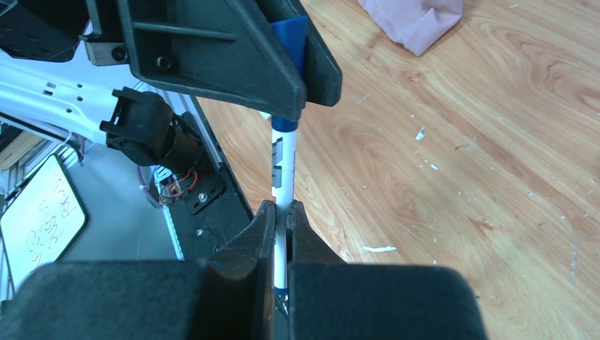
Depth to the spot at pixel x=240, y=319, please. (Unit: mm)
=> About 54 millimeters.
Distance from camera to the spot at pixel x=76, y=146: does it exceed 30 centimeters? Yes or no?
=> Yes
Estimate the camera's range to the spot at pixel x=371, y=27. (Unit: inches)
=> It's 17.4 inches away.
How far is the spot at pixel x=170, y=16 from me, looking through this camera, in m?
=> About 0.125 meters from the camera.
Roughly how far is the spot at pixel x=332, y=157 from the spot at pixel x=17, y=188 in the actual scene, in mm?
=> The distance is about 858 millimeters.
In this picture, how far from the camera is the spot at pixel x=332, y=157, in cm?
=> Looks like 39.1 centimeters.
